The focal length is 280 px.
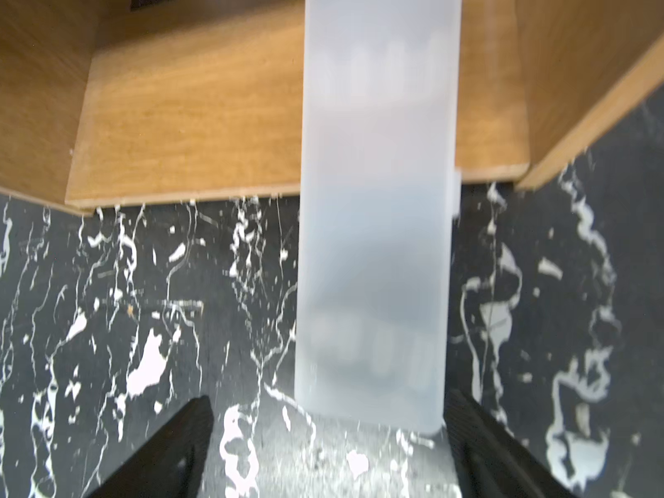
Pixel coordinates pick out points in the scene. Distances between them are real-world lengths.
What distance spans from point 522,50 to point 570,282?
11.1 centimetres

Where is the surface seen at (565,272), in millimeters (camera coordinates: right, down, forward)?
(119, 11, 144)

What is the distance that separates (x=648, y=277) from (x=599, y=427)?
7.0 cm

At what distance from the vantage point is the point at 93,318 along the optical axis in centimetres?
21.3

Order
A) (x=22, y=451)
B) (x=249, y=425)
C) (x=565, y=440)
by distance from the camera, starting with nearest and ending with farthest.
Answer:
(x=565, y=440) < (x=249, y=425) < (x=22, y=451)

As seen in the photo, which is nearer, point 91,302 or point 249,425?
point 249,425

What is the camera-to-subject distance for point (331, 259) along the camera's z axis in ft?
0.42

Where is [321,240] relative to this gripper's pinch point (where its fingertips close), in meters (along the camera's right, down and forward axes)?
(-0.004, -0.055, 0.035)

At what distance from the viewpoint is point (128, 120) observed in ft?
0.69

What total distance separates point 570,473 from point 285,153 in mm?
210

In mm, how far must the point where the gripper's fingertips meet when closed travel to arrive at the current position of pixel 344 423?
74

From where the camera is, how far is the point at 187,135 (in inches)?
7.68

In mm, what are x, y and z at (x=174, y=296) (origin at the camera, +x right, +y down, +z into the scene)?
(-114, 32, 199)

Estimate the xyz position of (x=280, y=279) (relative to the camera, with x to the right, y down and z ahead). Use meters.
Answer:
(-0.034, 0.018, 0.181)

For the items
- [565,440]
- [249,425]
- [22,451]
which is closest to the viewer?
[565,440]

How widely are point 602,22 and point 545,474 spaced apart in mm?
119

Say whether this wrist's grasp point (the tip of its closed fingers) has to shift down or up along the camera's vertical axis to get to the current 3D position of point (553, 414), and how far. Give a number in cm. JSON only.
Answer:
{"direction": "down", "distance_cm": 2.2}

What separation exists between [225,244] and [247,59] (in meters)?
0.12

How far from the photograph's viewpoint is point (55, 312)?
224 mm

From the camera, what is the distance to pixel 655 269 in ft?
0.45

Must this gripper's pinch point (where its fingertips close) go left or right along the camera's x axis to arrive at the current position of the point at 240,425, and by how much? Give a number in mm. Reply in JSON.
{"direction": "left", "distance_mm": 55}

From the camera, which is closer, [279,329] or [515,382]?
[515,382]

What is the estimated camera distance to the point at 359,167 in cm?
12.8

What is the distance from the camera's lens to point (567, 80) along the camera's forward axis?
0.10m

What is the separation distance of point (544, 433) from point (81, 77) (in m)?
0.38

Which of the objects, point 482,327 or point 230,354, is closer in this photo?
point 482,327

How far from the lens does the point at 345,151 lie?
130 mm
